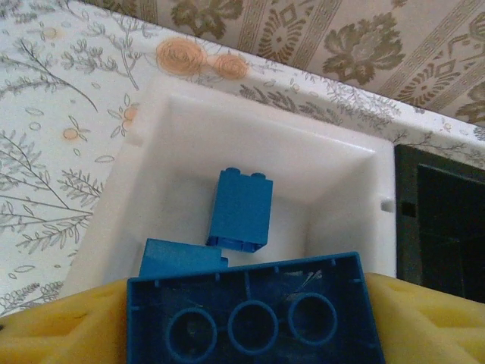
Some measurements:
* **gripper tip distance to the white bin at [192, 132] (mm):** 87
* **gripper tip distance to the small blue plastic brick at [239, 227] (mm):** 66
